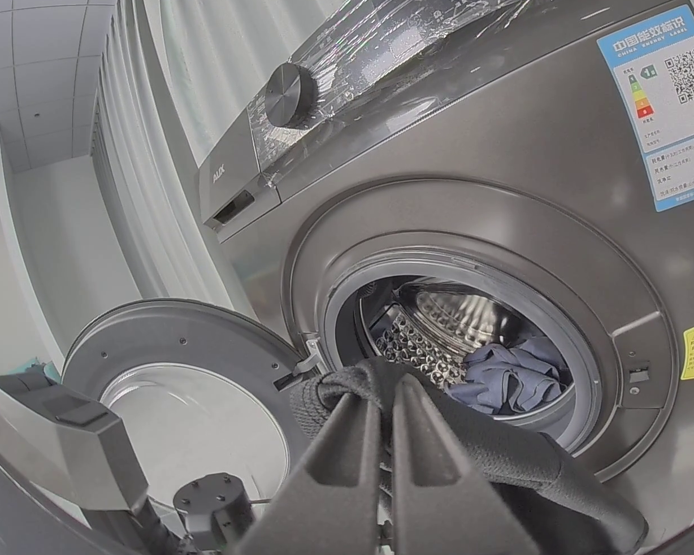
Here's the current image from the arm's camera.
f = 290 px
Where along the depth axis is the surface at <432, 9>, counting from the camera?
13.0 centimetres.

Which is at a greater distance from the camera, the surface at <124, 321> or the surface at <571, 172>?
The surface at <124, 321>.

I'd like the distance from the camera to the surface at <209, 95>.
109.6 centimetres.

The surface at <325, 90> or the surface at <333, 203>: which one is nearer the camera?
The surface at <325, 90>.

From the viewpoint of this shot, is the surface at <627, 52> under 4.4 centimetres away? True or false?
False.

Measure the surface at <571, 172> to the surface at <333, 203>, straight line.
20.2 centimetres.

